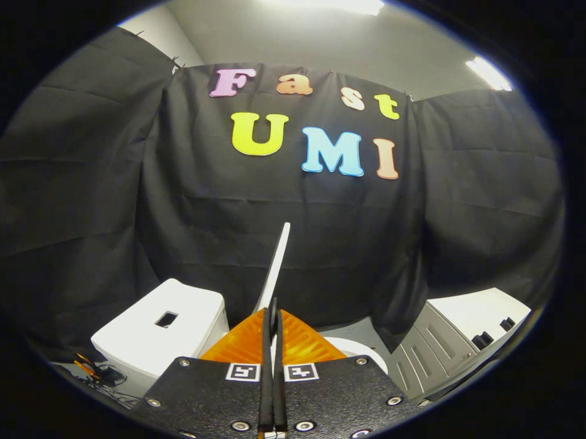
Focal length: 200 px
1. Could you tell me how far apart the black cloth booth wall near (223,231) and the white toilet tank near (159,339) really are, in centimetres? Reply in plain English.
The Euclidean distance from the black cloth booth wall near (223,231) to the white toilet tank near (159,339) measures 78.7 centimetres.
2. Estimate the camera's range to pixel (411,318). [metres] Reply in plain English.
Pixel (411,318) has a depth from the camera of 1.056 metres.
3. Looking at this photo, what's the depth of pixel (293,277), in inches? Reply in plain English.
From the viewpoint of this photo, pixel (293,277) is 41.7 inches away.
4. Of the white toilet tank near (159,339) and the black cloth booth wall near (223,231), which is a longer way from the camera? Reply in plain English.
Between the white toilet tank near (159,339) and the black cloth booth wall near (223,231), the one lying at greater depth is the black cloth booth wall.
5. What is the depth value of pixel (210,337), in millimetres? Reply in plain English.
Relative to the camera, pixel (210,337) sits at a depth of 329 millimetres.
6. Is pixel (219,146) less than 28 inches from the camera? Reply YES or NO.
NO
